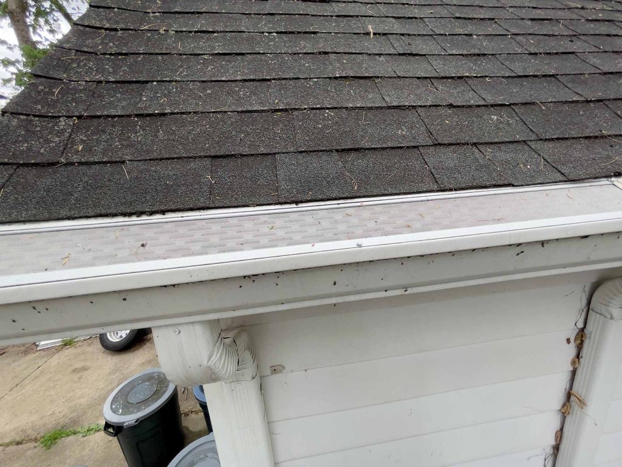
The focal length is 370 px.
> In terms of distance from the camera, does point column 375, row 310 exceed point column 522, row 250?
Yep
> Estimate the distance between the camera and point column 537, row 342.
1.120 m
> Find the distance between the dark gray shingle at column 475, row 125 and the camera.
1.052 m
> Point column 426, row 174: less than 1.3 m from camera?
Yep
> How far do you reckon point column 426, row 174 is from the dark gray shingle at column 475, row 125?
0.267 m
